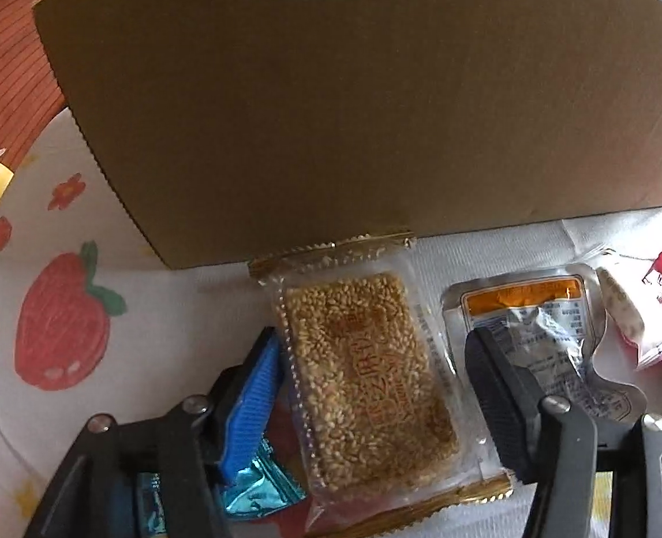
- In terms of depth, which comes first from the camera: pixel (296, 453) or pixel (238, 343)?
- pixel (296, 453)
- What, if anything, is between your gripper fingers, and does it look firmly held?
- A clear packet with a seed-covered bar is between your fingers, but it does not look firmly held.
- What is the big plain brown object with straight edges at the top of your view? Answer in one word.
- Box
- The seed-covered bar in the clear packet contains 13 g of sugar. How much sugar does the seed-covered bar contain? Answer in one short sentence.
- The seed-covered bar contains 13 g of sugar.
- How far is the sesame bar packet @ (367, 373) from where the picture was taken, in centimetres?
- 10.0 centimetres
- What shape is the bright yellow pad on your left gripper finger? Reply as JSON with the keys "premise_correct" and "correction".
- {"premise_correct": false, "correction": "The pad on the left gripper finger is blue, not yellow."}
